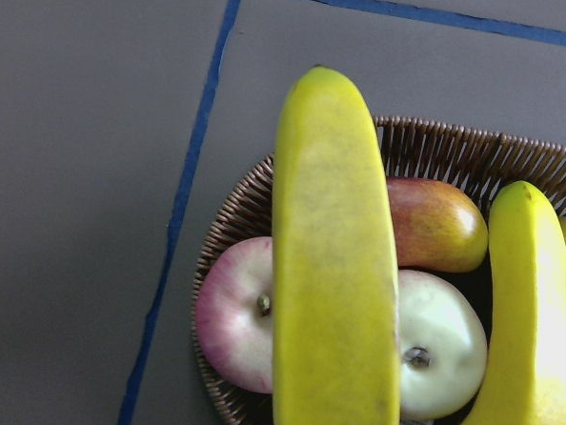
<question>Looking at this photo, what's the depth of point (x=13, y=274)? Report lengths in cm. A rough figure will do. Digits only.</question>
<answer>34</answer>
<question>Point (x=298, y=222) is how far from the camera? Report lengths in cm. A rough figure will do. Digits only.</question>
<answer>12</answer>
<question>Along the viewing direction, how far away is point (x=404, y=284)? Report lengths in cm. A rough figure will do. Digits only.</question>
<answer>23</answer>
